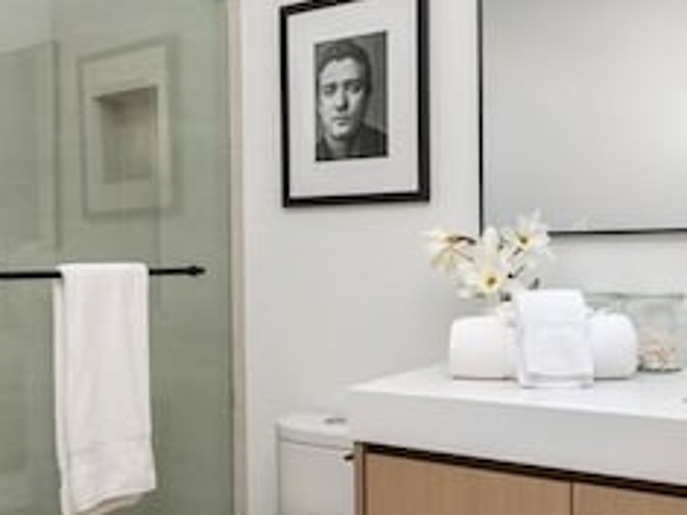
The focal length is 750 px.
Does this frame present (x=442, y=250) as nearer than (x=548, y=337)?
No

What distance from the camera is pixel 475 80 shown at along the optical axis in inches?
71.3

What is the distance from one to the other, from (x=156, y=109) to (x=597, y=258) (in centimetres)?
137

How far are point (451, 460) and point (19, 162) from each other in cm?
140

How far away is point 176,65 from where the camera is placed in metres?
2.32

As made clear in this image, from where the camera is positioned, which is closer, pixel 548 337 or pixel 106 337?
pixel 548 337

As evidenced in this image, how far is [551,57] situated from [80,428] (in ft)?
4.61

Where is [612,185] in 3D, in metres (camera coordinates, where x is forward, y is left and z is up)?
(1.61, -0.61, 0.16)

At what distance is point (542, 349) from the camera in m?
1.35

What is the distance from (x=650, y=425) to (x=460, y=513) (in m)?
0.37

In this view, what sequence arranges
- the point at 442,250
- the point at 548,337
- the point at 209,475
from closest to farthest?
the point at 548,337, the point at 442,250, the point at 209,475

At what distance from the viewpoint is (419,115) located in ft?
6.18

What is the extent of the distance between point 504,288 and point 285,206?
806mm

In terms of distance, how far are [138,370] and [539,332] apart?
3.53 ft

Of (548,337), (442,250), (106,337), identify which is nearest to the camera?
(548,337)

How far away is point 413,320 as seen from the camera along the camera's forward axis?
1.91 metres

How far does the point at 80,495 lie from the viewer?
1.83m

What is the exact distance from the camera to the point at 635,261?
62.5 inches

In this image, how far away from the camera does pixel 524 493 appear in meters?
1.18

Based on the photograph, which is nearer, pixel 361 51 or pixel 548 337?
pixel 548 337

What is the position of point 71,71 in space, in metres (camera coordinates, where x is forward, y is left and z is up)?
(2.21, 0.74, 0.52)

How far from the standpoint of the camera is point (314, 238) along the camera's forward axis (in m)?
2.10

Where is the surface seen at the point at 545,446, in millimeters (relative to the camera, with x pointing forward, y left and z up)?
(1159, -330, -302)
